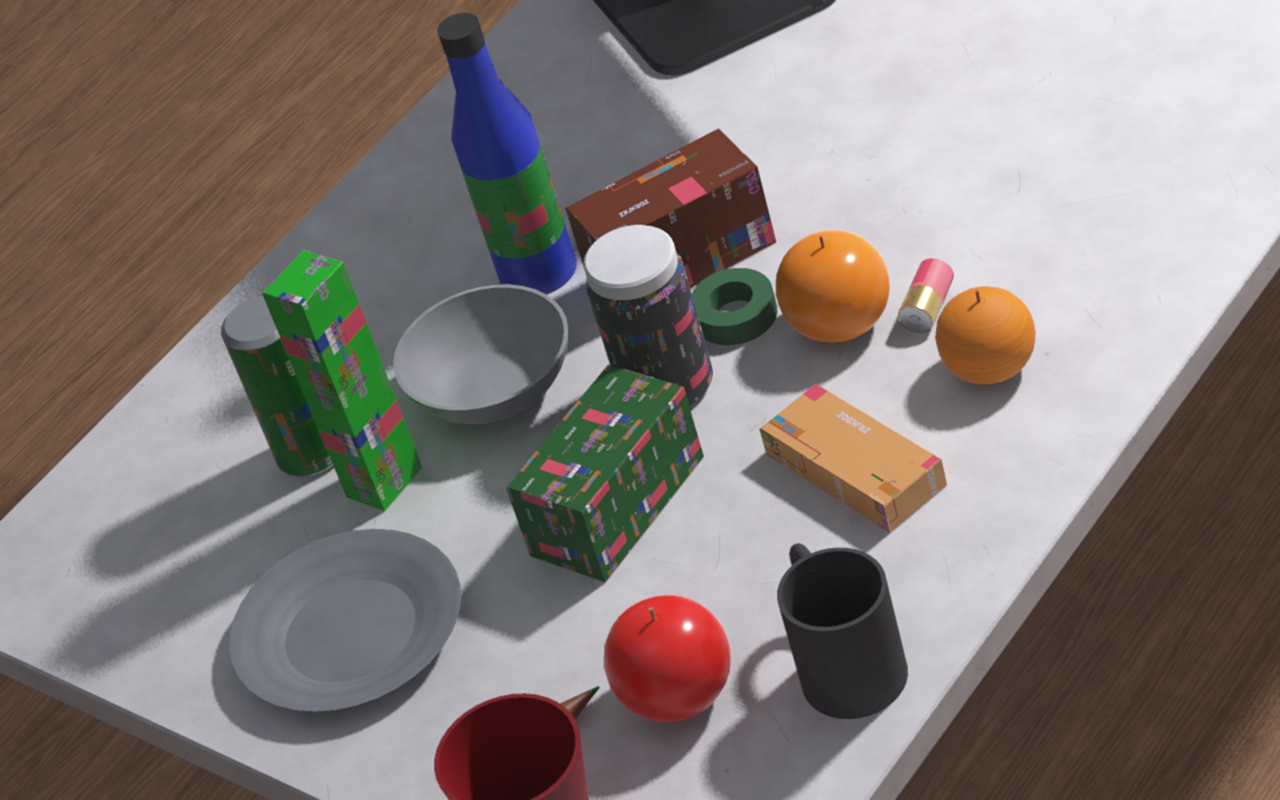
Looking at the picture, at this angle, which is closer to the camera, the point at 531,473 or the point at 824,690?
the point at 824,690

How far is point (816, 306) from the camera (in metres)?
2.053

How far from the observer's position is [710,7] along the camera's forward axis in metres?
2.399

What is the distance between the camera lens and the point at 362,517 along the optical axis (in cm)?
207.8

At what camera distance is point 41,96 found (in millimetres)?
3717

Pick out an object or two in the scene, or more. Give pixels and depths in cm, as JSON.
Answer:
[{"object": "box", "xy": [343, 379], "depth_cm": 200.0}, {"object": "jar", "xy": [647, 308], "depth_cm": 201.1}]

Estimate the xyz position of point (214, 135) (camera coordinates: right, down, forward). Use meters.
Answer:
(-0.510, -0.317, 3.577)

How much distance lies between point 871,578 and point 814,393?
220 mm

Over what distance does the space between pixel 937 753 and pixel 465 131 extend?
0.845 metres

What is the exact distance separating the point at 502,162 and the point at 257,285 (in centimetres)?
27.1

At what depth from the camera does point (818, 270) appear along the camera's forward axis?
2.052 meters

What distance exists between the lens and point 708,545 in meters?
1.986

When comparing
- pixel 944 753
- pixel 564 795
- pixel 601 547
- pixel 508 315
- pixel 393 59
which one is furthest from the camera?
pixel 393 59

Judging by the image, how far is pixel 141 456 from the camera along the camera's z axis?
2176mm

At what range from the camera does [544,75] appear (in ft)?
7.874

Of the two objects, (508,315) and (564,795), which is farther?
(508,315)

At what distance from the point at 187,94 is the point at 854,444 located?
1849 mm

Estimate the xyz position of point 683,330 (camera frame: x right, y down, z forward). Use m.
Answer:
(0.030, -0.048, 2.039)
